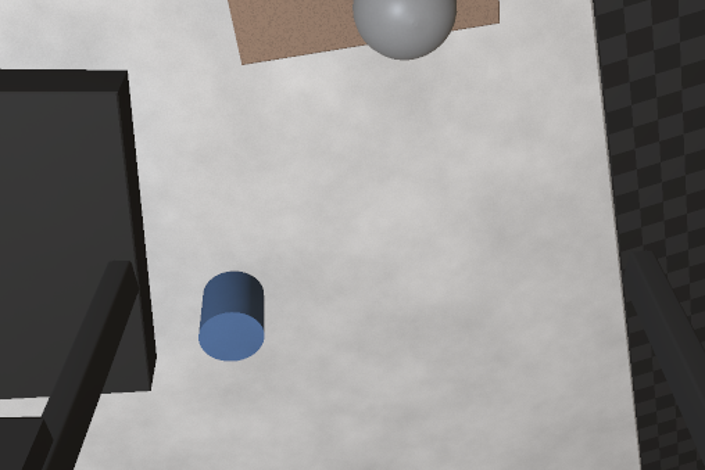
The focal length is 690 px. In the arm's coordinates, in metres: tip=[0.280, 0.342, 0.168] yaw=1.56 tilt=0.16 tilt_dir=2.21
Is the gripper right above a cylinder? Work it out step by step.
Cylinder: at (232, 316)
Going straight down, the gripper lands at: (317, 18)
Error right in the image ≈ -0.057 m
Error up in the image ≈ -0.177 m
Image right, in the arm's axes = (cos(yaw), sin(yaw)) = (cos(1.56), sin(1.56)) = (0.011, 1.000)
Image up, in the arm's axes = (-sin(yaw), cos(yaw)) = (-1.000, 0.011)
Move = error right × image right + error up × image up = -0.057 × (0.011, 1.000) + (-0.177) × (-1.000, 0.011) = (0.176, -0.059) m
New position = tip + move = (0.280, 0.342) + (0.176, -0.059) = (0.456, 0.283) m
Distance to move = √(0.176² + (-0.059)²) = 0.186 m
Lined up (within 0.02 m)? 0.186 ≥ 0.02, so no
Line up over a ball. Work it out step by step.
Ball: at (404, 7)
Going straight down, the gripper lands at: (317, 18)
Error right in the image ≈ 0.031 m
Error up in the image ≈ 0.015 m
Image right, in the arm's axes = (cos(yaw), sin(yaw)) = (cos(1.56), sin(1.56)) = (0.011, 1.000)
Image up, in the arm's axes = (-sin(yaw), cos(yaw)) = (-1.000, 0.011)
Move = error right × image right + error up × image up = 0.031 × (0.011, 1.000) + 0.015 × (-1.000, 0.011) = (-0.015, 0.031) m
New position = tip + move = (0.280, 0.342) + (-0.015, 0.031) = (0.265, 0.373) m
Distance to move = √((-0.015)² + 0.031²) = 0.034 m
Lined up before moving (within 0.02 m)? 0.034 ≥ 0.02, so no
